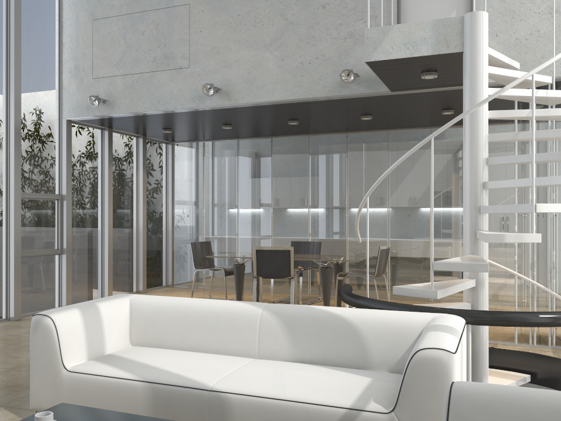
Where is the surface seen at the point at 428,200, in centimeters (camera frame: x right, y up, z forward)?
(229, 15, 872)

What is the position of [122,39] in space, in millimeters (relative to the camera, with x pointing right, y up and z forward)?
(-2123, 2301, 7531)

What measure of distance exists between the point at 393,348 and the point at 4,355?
3.81 meters

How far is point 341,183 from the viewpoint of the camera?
30.3 ft

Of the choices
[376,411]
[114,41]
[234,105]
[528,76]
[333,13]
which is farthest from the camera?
[114,41]

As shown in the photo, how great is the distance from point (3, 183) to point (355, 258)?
4.65 m

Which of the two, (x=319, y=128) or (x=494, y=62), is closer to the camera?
(x=494, y=62)

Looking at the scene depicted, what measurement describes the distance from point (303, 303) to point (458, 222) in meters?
2.67

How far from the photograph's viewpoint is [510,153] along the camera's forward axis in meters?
8.31

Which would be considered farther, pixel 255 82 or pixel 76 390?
pixel 255 82

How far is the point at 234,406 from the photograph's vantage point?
9.83 ft

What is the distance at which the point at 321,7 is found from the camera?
652 centimetres

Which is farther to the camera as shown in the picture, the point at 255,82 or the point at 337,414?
the point at 255,82

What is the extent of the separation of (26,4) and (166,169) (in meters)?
3.85

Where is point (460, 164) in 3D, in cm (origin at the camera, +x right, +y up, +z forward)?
(274, 70, 858)

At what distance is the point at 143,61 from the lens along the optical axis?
7408 mm

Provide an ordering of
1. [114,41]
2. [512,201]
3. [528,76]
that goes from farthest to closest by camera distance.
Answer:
[512,201]
[114,41]
[528,76]

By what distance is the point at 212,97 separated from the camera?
7024 mm

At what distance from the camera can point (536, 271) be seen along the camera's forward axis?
572 centimetres

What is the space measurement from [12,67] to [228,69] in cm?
273

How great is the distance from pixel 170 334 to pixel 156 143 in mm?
6724

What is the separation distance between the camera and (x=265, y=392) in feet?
9.79

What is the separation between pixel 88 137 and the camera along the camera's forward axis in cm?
847
